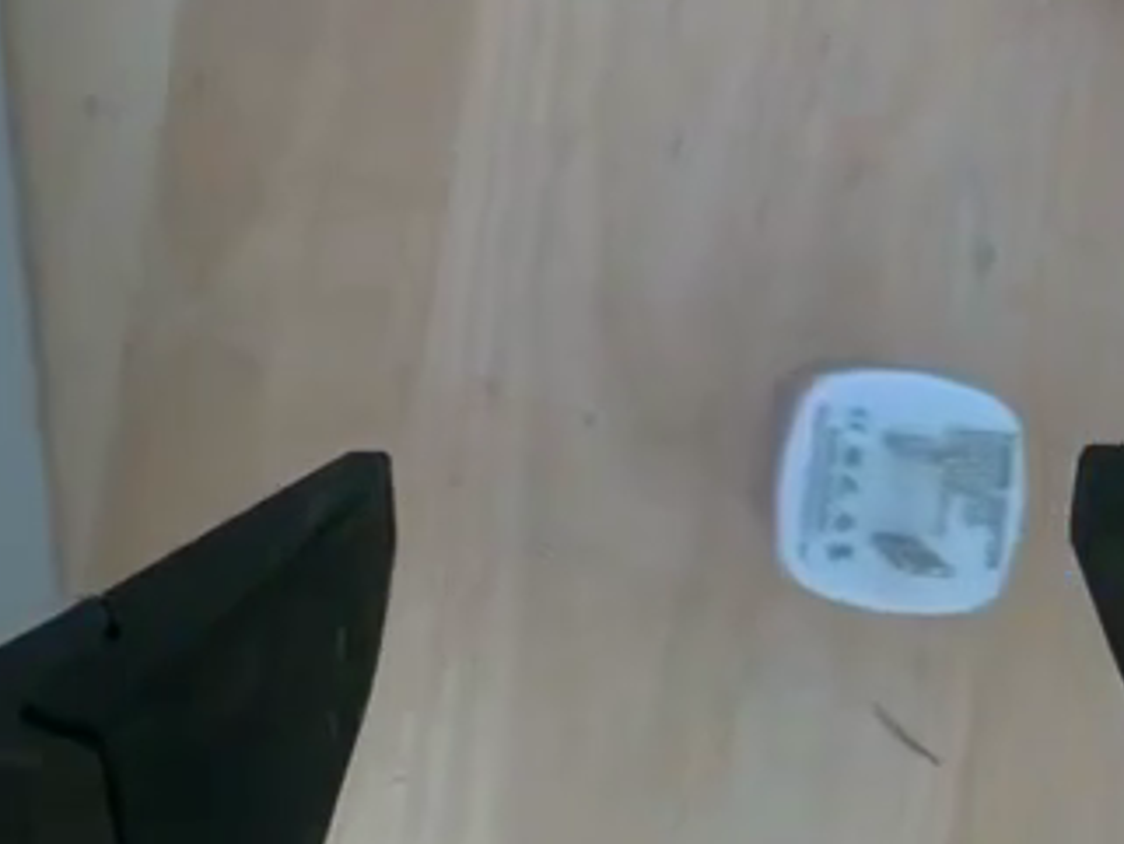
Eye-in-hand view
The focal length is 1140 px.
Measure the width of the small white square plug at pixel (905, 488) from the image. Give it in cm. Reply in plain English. The breadth of the small white square plug at pixel (905, 488) is about 3.0 centimetres.
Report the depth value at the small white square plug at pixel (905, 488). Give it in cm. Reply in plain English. The camera is separated from the small white square plug at pixel (905, 488) by 14.0 centimetres.
